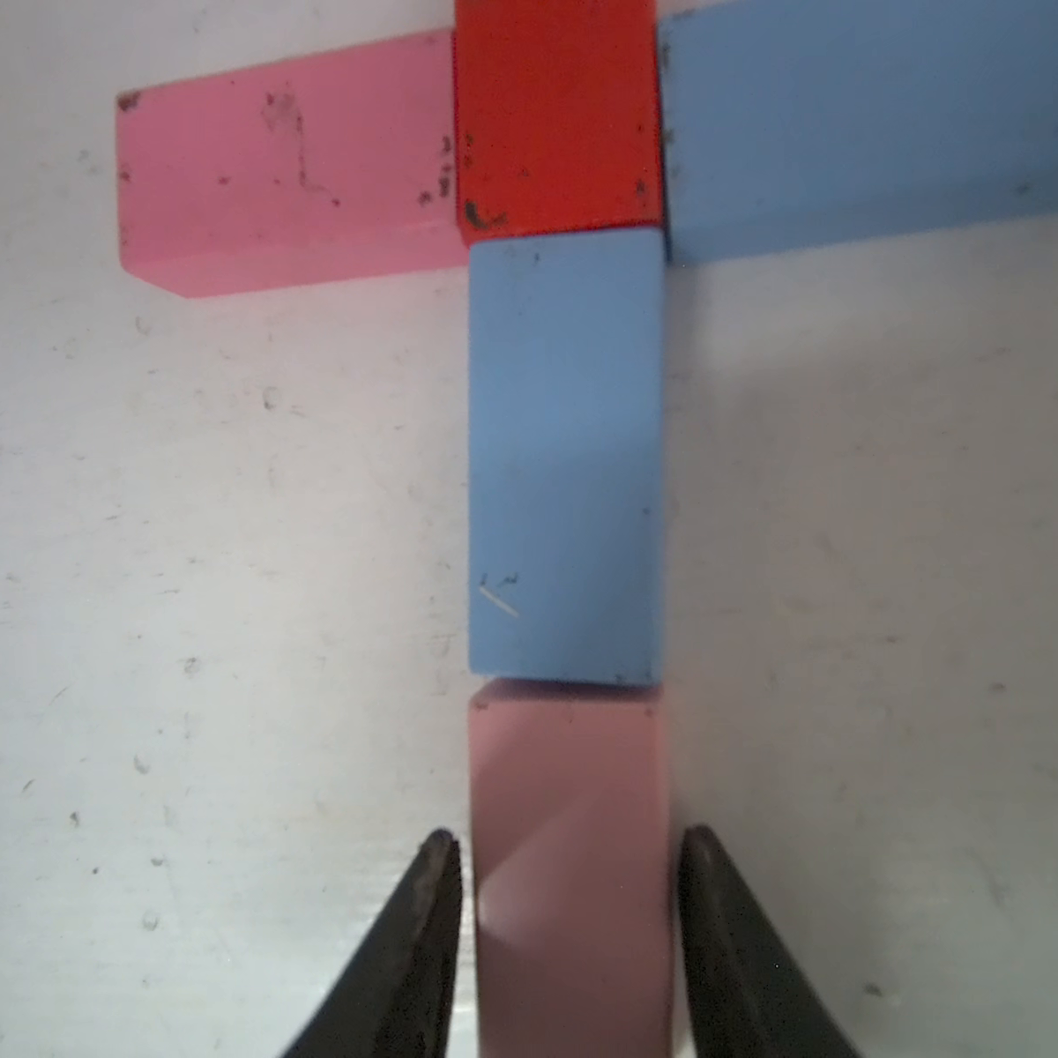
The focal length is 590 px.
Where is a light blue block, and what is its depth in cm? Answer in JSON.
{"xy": [564, 295], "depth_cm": 8.5}
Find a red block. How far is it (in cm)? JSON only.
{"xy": [558, 90], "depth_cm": 8.5}
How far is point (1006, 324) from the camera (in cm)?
8.8
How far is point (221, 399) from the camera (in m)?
0.11
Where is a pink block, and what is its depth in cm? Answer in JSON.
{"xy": [282, 167], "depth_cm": 9.4}
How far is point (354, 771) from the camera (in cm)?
10.8
